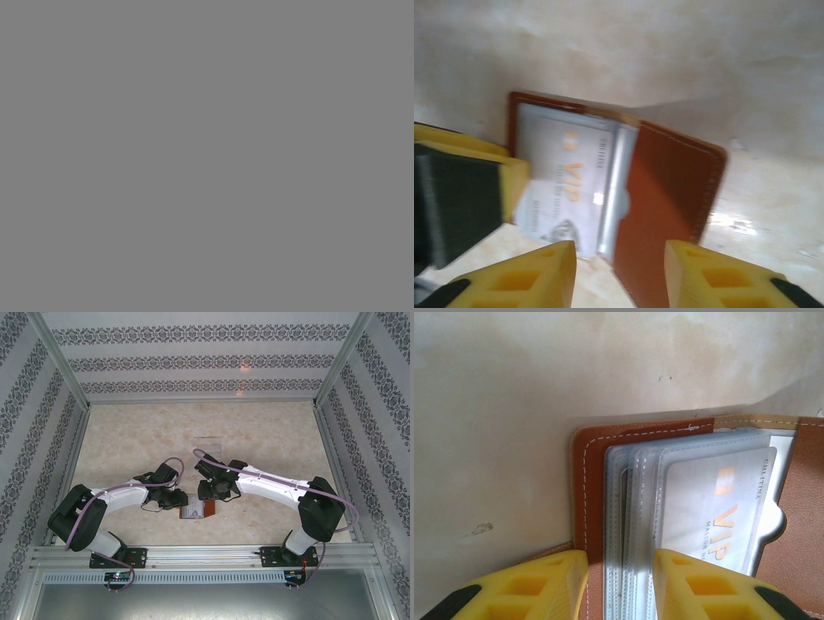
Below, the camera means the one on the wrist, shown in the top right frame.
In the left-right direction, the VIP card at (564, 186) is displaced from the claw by 3.6 centimeters left.
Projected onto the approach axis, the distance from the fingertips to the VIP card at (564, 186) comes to 7.2 centimeters.
